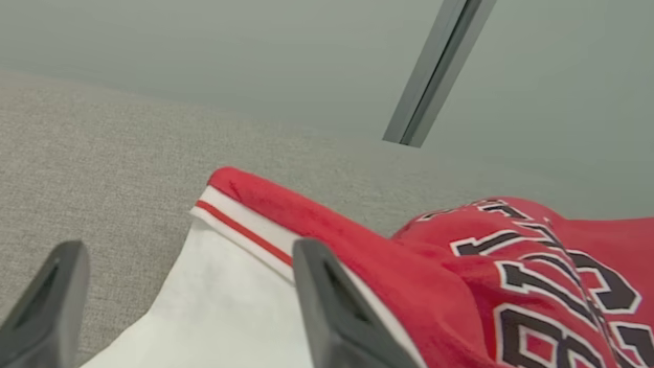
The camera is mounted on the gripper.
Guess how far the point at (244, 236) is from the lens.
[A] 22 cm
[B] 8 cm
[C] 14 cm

[A] 22 cm

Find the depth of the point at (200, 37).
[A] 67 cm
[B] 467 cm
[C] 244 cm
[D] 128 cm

[A] 67 cm

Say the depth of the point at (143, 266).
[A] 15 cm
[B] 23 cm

[B] 23 cm

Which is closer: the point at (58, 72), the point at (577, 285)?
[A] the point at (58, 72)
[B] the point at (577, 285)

[B] the point at (577, 285)

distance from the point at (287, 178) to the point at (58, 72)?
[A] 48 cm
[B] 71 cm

[A] 48 cm

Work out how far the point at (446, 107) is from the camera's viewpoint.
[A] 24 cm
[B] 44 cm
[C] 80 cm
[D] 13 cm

[C] 80 cm

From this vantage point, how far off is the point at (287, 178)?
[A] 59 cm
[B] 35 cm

[B] 35 cm

